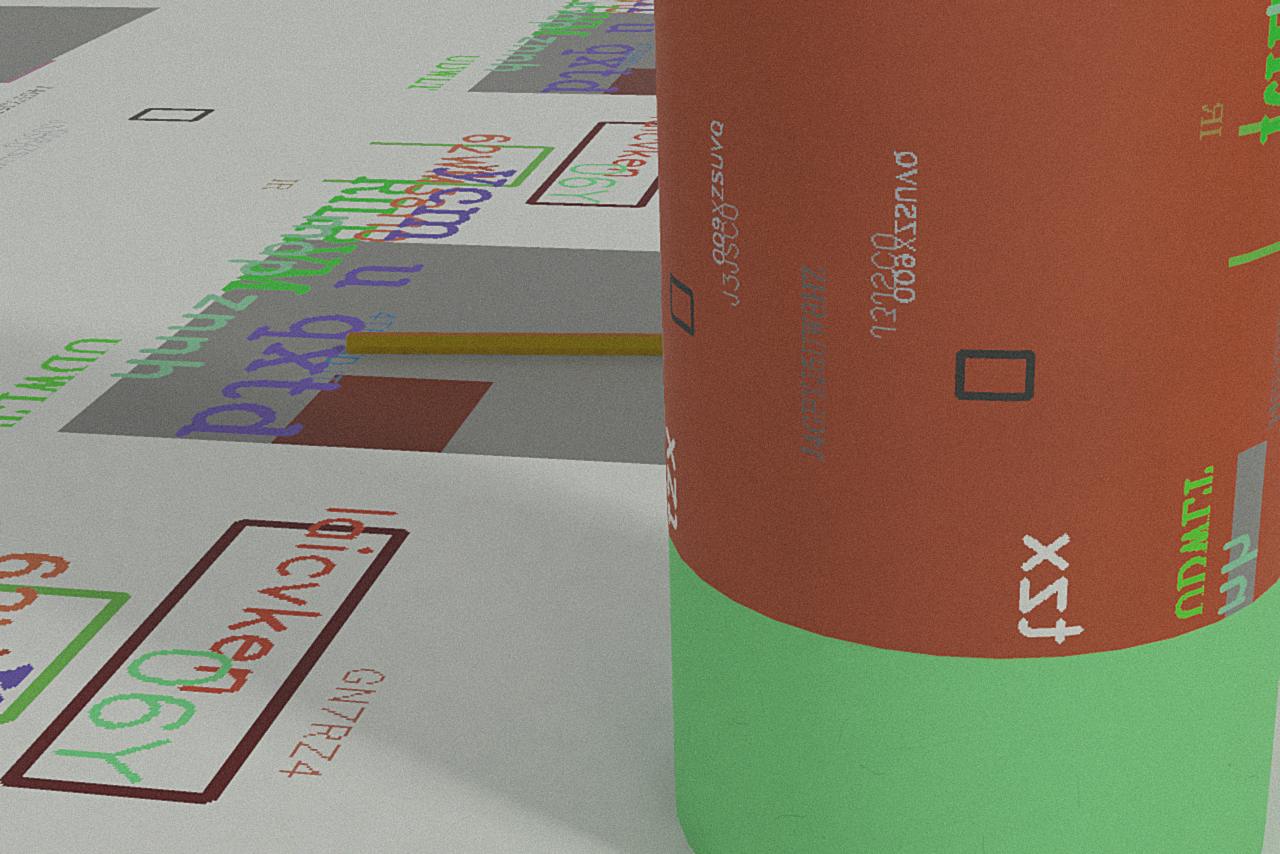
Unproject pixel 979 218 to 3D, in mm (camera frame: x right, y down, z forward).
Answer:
(34, -21, 212)

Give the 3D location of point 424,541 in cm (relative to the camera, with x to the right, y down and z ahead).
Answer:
(-3.6, 1.9, 35.8)

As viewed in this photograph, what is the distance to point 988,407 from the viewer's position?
22.0 centimetres

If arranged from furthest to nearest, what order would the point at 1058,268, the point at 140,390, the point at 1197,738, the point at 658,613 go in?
the point at 140,390 → the point at 658,613 → the point at 1197,738 → the point at 1058,268

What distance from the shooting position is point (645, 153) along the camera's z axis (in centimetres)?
59.0

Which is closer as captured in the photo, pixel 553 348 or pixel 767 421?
pixel 767 421

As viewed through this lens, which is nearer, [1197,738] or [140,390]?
[1197,738]

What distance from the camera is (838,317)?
222 millimetres

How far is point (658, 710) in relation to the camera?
0.303m

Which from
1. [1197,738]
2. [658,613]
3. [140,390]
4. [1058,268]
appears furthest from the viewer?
[140,390]

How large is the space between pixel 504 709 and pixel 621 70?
0.413 m

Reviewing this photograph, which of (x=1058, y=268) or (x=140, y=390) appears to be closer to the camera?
(x=1058, y=268)

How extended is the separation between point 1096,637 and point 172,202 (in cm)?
37.8

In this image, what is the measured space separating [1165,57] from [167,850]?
0.516ft

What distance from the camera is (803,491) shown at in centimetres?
23.2

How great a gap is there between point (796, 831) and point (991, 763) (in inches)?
1.04

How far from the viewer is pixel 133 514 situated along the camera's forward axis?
372 mm

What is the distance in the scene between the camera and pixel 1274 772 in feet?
0.928

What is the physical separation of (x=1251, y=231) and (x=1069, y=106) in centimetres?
2.7

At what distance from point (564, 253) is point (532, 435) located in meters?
0.114

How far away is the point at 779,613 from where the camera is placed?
9.43 inches

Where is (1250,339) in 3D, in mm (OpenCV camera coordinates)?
(64, -9, 226)

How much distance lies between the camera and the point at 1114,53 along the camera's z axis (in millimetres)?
206
